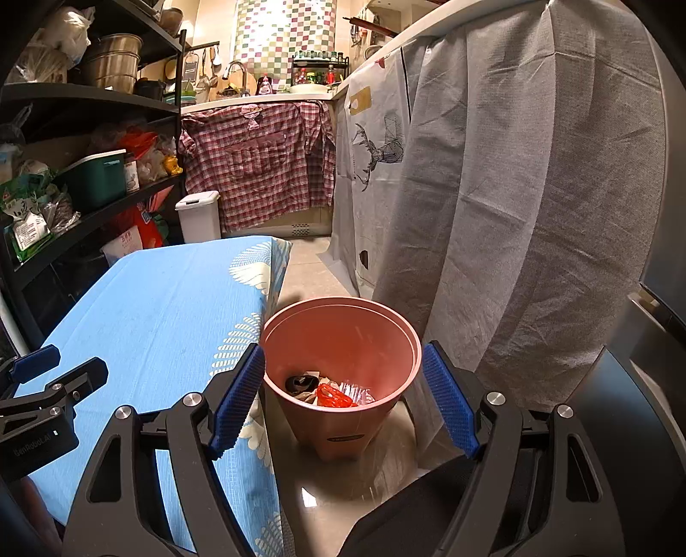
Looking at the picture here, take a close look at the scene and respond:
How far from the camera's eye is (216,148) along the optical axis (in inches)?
43.47

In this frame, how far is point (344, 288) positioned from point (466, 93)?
845mm

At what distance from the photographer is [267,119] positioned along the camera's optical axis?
1105mm

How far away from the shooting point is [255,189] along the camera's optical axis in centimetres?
126.1

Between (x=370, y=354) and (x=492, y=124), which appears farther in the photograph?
(x=370, y=354)

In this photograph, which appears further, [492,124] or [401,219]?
[401,219]

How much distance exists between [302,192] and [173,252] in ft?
2.788

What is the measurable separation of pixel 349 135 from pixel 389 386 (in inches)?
25.56

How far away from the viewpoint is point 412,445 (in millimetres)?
500

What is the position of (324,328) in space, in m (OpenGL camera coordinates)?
(-0.035, -0.091, -0.502)

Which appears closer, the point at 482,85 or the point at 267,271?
the point at 482,85

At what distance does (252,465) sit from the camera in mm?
191

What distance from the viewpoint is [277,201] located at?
1.318 meters

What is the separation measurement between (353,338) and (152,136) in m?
1.131

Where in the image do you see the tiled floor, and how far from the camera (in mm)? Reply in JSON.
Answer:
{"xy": [299, 274], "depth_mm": 1156}

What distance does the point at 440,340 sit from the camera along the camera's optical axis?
42.1 cm

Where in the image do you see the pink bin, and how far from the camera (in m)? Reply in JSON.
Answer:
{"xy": [340, 372], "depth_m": 0.550}

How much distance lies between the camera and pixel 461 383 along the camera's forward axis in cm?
8.3

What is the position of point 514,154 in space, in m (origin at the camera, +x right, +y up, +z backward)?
(0.193, 0.143, -0.224)
